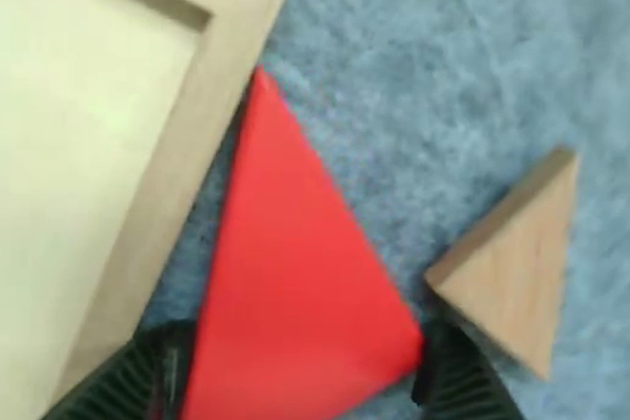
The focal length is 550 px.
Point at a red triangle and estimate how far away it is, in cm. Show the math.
Location: (307, 330)
Edge pixels: (207, 288), (420, 335)
Span in the image = √((420 - 207)² + (335 - 288)²) = 218 px
True span ≈ 4.4 cm
Depth = focal length × true span / span in the image = 550 × 4.4 / 218 = 11.1 cm
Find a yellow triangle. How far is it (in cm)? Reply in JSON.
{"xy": [500, 275], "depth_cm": 10.3}
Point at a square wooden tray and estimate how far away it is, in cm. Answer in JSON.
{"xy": [50, 84], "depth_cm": 10.1}
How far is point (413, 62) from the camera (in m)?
0.101
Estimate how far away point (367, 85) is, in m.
0.102
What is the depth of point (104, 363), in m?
0.100
